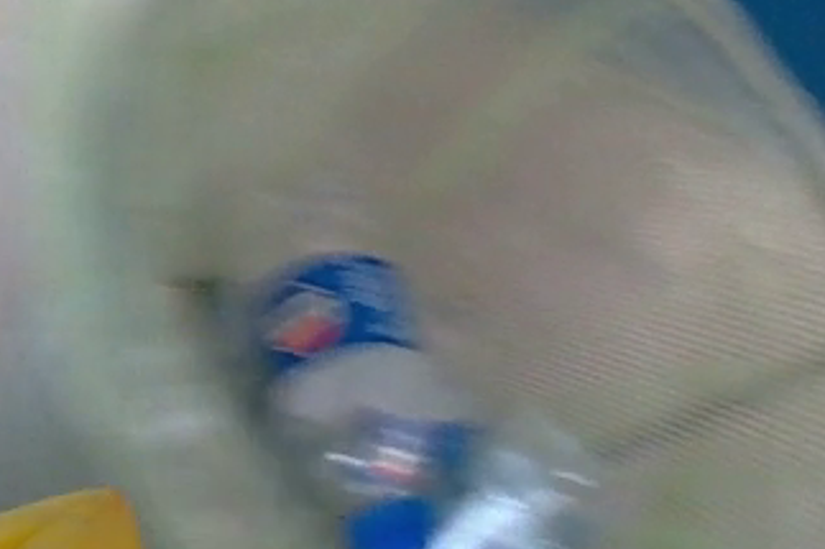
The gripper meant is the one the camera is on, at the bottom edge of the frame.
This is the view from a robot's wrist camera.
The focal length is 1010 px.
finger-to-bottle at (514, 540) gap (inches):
11.7
